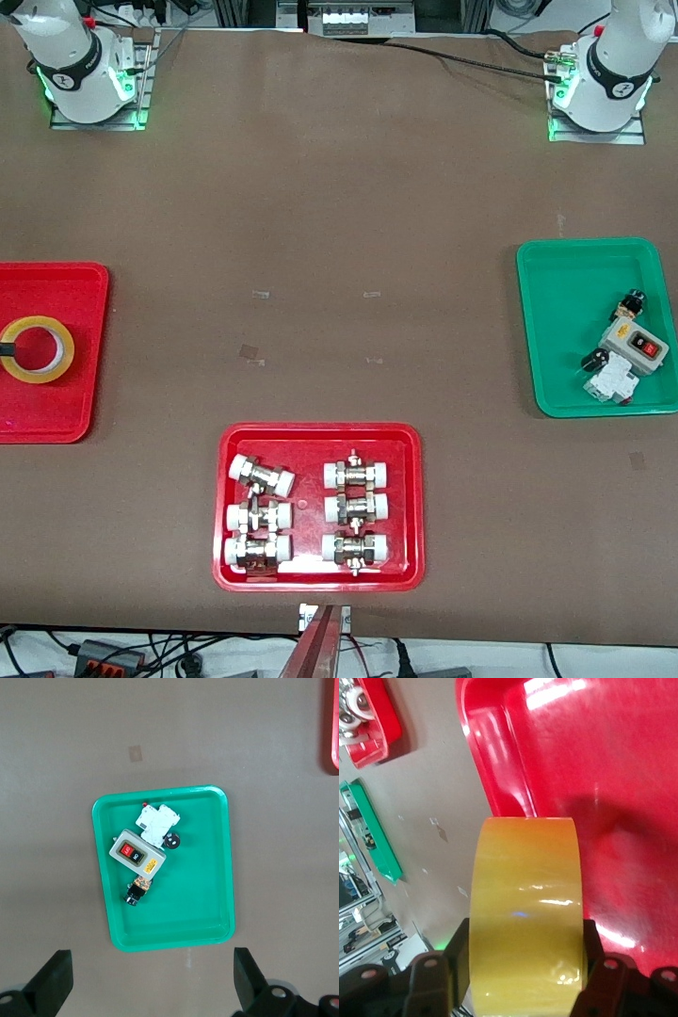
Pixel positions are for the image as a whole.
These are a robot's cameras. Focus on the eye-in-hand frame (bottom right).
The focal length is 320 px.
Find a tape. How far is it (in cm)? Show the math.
Pixel: (525, 892)
Opposite edges: (470, 917), (582, 917)
Apparent size = 582 - 470 = 112 px
Physical size ≈ 4.5 cm
Depth = focal length × physical size / apparent size = 320 × 4.5 / 112 = 12.9 cm
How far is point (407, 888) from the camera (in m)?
0.999
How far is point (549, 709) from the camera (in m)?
0.211
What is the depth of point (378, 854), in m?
1.092
